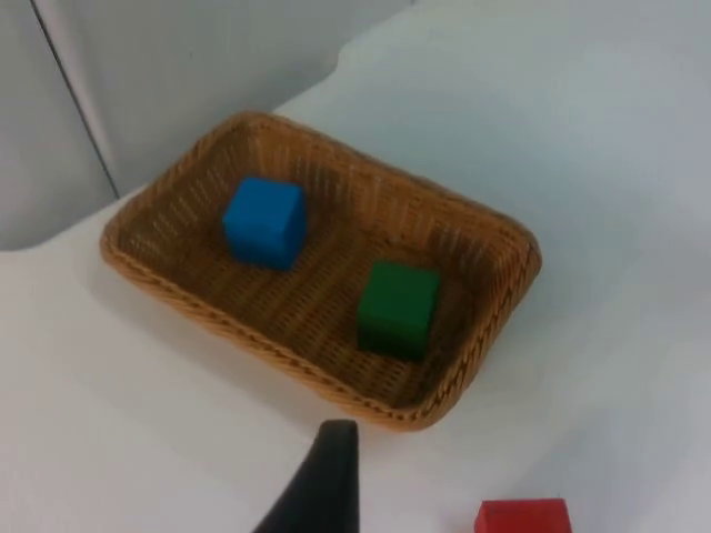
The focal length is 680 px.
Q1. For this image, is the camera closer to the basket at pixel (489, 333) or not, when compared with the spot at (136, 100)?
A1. yep

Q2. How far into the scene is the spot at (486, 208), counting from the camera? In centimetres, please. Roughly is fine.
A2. 52 cm

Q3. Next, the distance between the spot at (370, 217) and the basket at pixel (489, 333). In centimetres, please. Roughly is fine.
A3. 17 cm

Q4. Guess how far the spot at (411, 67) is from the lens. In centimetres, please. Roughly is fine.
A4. 74 cm

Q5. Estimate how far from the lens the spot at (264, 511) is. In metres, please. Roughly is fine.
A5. 0.46 m

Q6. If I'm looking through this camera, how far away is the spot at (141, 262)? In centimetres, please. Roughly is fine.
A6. 53 cm

